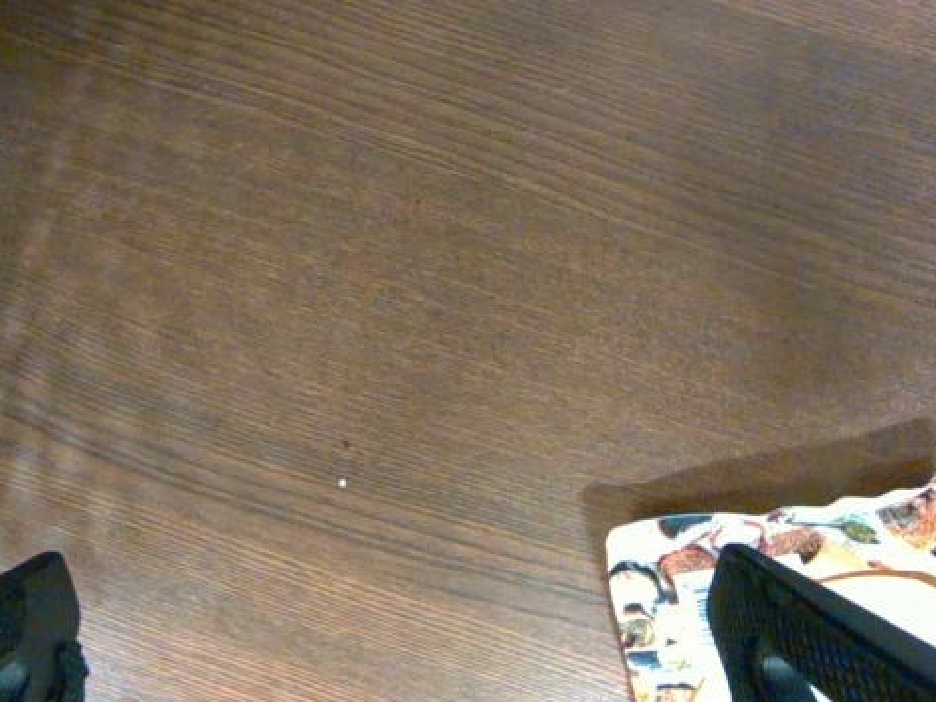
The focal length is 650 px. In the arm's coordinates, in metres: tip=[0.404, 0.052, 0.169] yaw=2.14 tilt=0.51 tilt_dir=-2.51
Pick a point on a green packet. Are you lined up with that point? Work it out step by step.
Green packet: at (899, 550)
Going straight down, the gripper lands at: (409, 458)
Gap right in the picture ≈ 0.205 m
Gap up in the picture ≈ -0.035 m
Picture right, in the arm's axes = (cos(yaw), sin(yaw)) = (cos(2.14), sin(2.14)) = (-0.539, 0.842)
Picture up, in the arm's axes = (-sin(yaw), cos(yaw)) = (-0.842, -0.539)
Move = gap right * picture right + gap up * picture up = 0.205 * (-0.539, 0.842) + (-0.035) * (-0.842, -0.539) = (-0.081, 0.191) m
Goal = tip + move = (0.404, 0.052) + (-0.081, 0.191) = (0.323, 0.243) m
Distance to move = sqrt((-0.081)^2 + 0.191^2) = 0.207 m
Lined up (within 0.02 m)? 0.207 >= 0.02, so no
